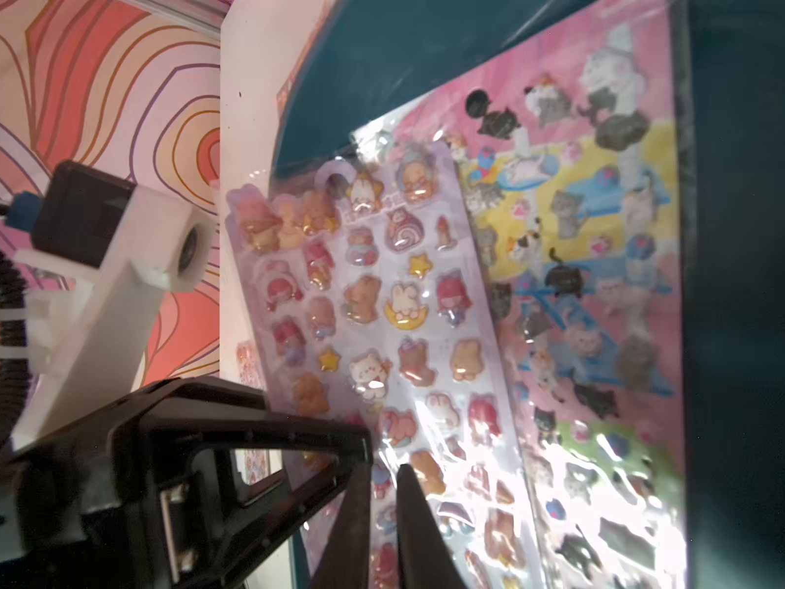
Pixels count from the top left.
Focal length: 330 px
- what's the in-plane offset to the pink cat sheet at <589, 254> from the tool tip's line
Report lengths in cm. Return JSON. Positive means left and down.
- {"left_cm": -5.8, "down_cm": -5.5}
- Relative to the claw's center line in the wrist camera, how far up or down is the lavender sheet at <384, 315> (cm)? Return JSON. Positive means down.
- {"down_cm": -2.3}
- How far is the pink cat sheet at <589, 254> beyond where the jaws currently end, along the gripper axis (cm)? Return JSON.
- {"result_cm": 2.6}
